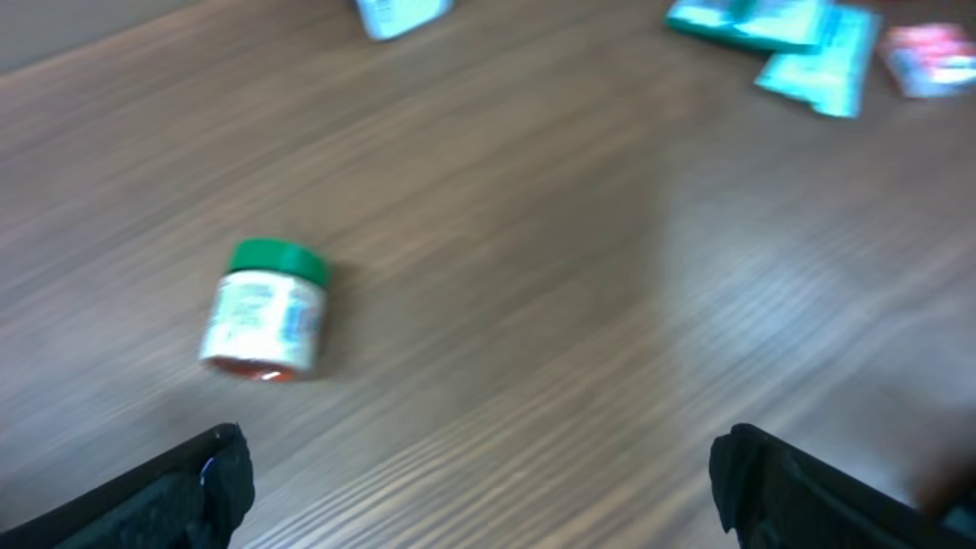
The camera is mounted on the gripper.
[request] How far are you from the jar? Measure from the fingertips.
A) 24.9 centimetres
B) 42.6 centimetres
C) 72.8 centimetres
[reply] A
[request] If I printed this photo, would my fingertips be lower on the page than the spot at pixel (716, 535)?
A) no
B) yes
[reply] A
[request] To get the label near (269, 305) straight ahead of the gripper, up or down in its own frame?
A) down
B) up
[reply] A
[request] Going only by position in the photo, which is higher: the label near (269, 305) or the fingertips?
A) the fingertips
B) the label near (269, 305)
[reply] B
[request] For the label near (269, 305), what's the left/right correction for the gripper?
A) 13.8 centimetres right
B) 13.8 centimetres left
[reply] B
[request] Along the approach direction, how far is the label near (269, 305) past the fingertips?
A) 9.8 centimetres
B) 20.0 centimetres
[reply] B
